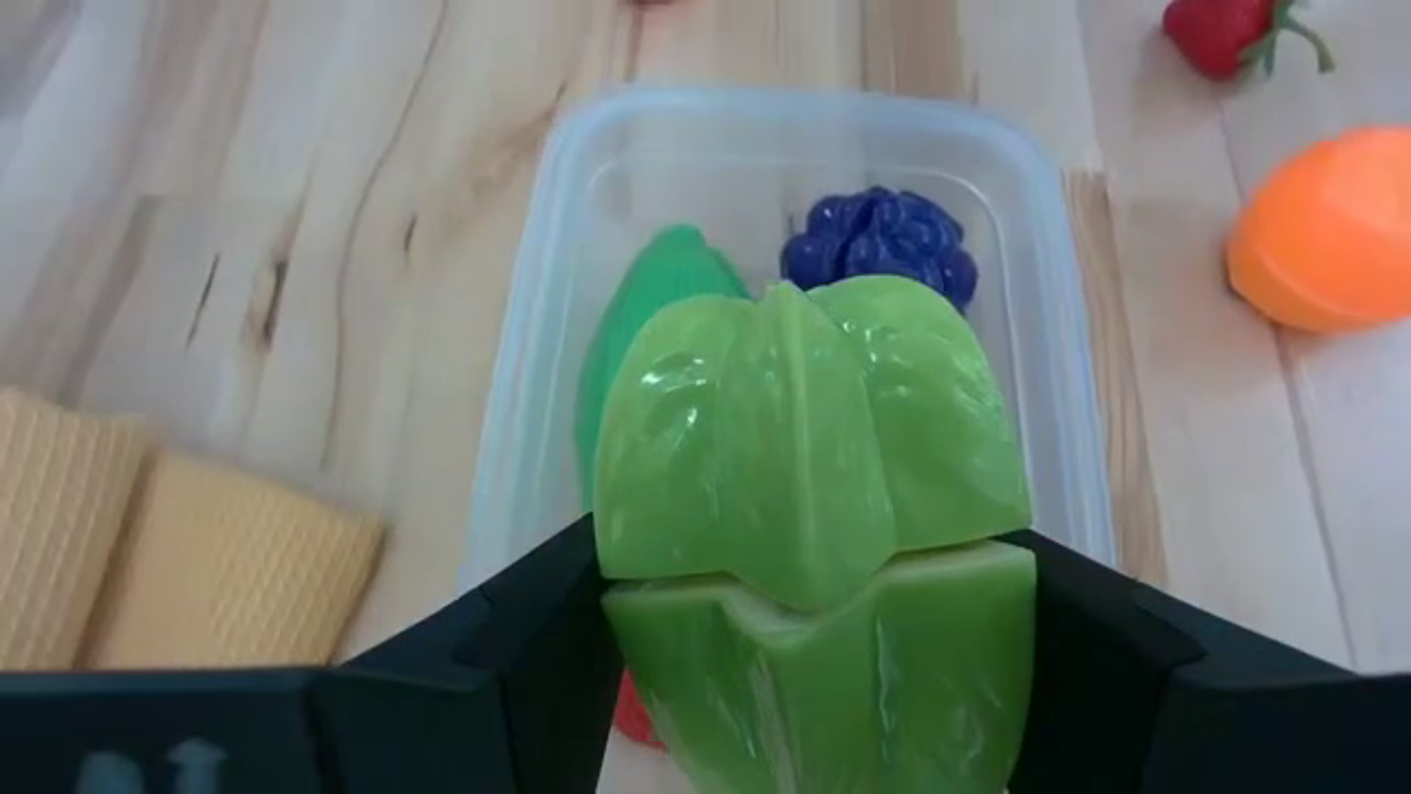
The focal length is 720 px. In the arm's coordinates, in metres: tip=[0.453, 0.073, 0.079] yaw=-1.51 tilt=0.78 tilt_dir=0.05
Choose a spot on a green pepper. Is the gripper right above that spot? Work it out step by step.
Green pepper: pixel (812, 512)
Spot straight below the gripper: (778, 529)
Error right in the image ≈ 0.001 m
Error up in the image ≈ -0.008 m, after correcting for the viewing angle (in raw pixels, the point is above the landing spot)
Image right, in the arm's axes = (cos(yaw), sin(yaw)) = (cos(-1.51), sin(-1.51)) = (0.061, -0.998)
Image up, in the arm's axes = (-sin(yaw), cos(yaw)) = (0.998, 0.061)
Move = error right × image right + error up × image up = 0.001 × (0.061, -0.998) + (-0.008) × (0.998, 0.061) = (-0.008, -0.001) m
Goal = tip + move = (0.453, 0.073) + (-0.008, -0.001) = (0.445, 0.072) m
Distance to move = √((-0.008)² + (-0.001)²) = 0.008 m
Lined up (within 0.02 m)? 0.008 < 0.02, so yes
